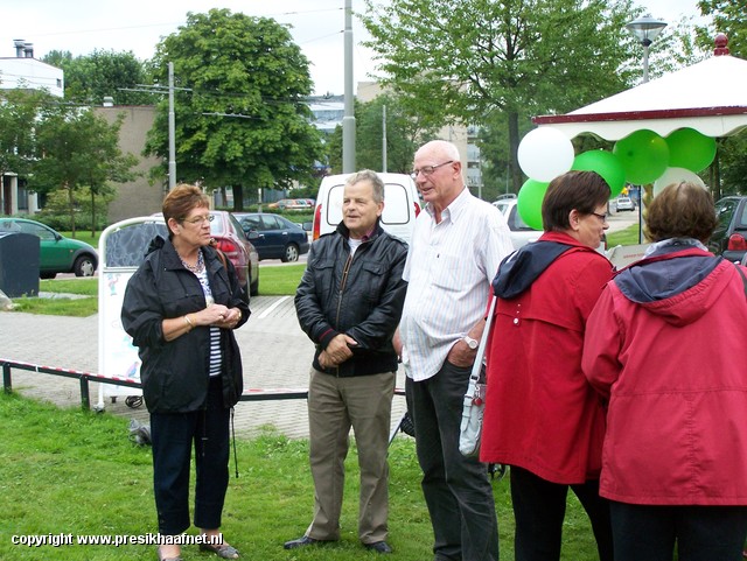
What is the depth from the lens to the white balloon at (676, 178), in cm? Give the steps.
Edge pixels: (652, 193), (704, 184)
Physical size across the view ≈ 35.9 cm
Size in the image = √((704 - 652)² + (193 - 184)²) = 53 px
Focal length ≈ 960 px
Depth = focal length · physical size / size in the image = 960 · 35.9 / 53 = 650.3 cm
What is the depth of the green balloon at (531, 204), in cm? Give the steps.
Edge pixels: (534, 180), (528, 226)
Physical size across the view ≈ 27.2 cm
Size in the image = √((534 - 528)² + (226 - 180)²) = 46 px
Depth = focal length · physical size / size in the image = 960 · 27.2 / 46 = 567.7 cm
